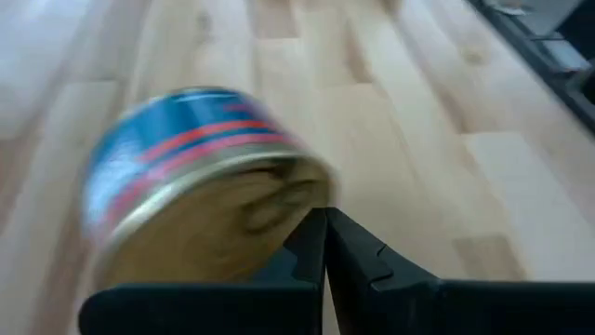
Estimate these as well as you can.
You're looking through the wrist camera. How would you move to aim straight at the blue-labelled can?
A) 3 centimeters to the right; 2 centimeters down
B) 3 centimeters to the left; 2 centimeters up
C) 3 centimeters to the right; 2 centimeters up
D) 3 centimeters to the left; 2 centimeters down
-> B
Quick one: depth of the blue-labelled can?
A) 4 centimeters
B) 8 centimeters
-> B
